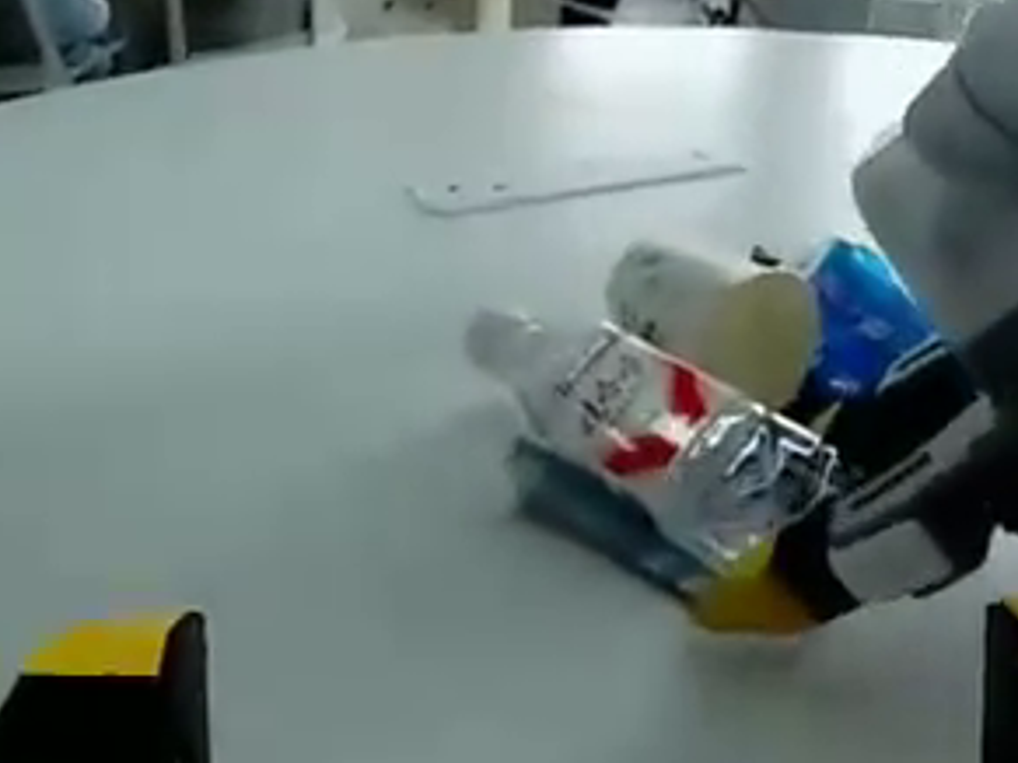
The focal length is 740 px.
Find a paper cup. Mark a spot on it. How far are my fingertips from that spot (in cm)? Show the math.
Where the fingertips would meet: pixel (556, 593), depth ≈ 12.4 cm
Paper cup: pixel (736, 316), depth ≈ 28.4 cm
Forward = object depth - fingertip depth = 28.4 - 12.4 = 16.0 cm
Right of the fingertips ≈ 6.7 cm
Down from the fingertips ≈ -4.7 cm
Straight-line distance = √(forward² + right² + down²) = √(16.0² + 6.7² + (-4.7)²) = 18.0 cm
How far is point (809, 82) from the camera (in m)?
0.975
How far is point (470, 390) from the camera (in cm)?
34.5
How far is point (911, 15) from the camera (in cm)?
231.1
